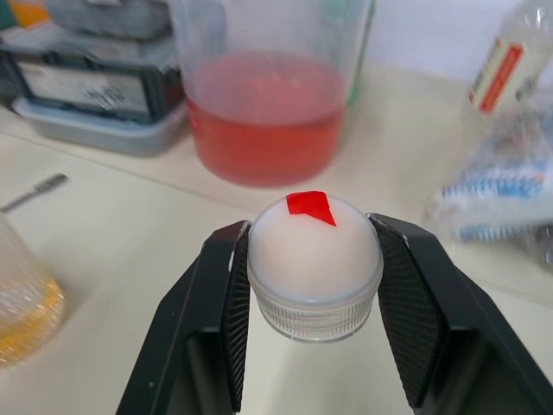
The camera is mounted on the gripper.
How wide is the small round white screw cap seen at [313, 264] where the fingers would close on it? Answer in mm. To fit around the small round white screw cap seen at [313, 264], the fingers should spread 34 mm.
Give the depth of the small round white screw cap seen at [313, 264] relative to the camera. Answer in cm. The depth of the small round white screw cap seen at [313, 264] is 8.0 cm.
